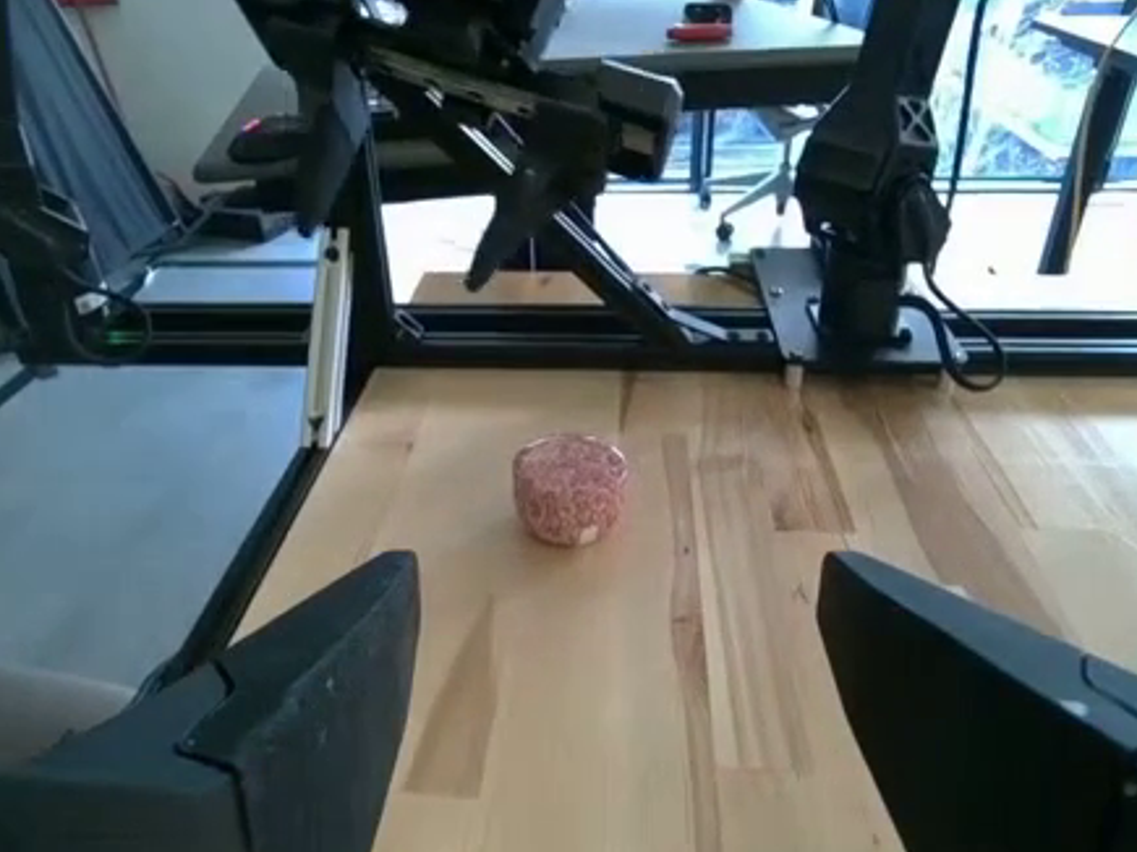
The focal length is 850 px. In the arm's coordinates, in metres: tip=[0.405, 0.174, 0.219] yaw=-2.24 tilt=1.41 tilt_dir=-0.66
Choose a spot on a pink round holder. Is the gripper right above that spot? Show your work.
Pink round holder: at (571, 466)
Where the gripper would land: below the image
Offset right in the image ≈ -0.012 m
Offset up in the image ≈ 0.303 m
Image right, in the arm's axes = (cos(yaw), sin(yaw)) = (cos(-2.24), sin(-2.24)) = (-0.620, -0.784)
Image up, in the arm's axes = (-sin(yaw), cos(yaw)) = (0.784, -0.620)
Move = offset right × image right + offset up × image up = -0.012 × (-0.620, -0.784) + 0.303 × (0.784, -0.620) = (0.245, -0.178) m
Goal = tip + move = (0.405, 0.174) + (0.245, -0.178) = (0.650, -0.004) m
Length of the move = √(0.245² + (-0.178)²) = 0.303 m
Lined up (within 0.02 m)? 0.303 ≥ 0.02, so no
